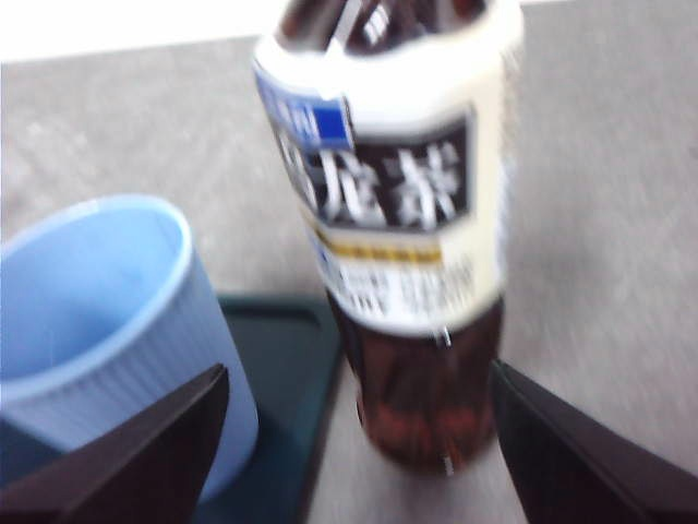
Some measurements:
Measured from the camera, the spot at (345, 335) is 15.4 cm away.
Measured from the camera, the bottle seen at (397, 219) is 10.1 cm away.
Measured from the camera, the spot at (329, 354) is 24.3 cm away.
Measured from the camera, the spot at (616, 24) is 43.9 cm away.
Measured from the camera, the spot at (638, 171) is 30.3 cm away.
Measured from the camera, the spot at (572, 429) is 8.7 cm away.
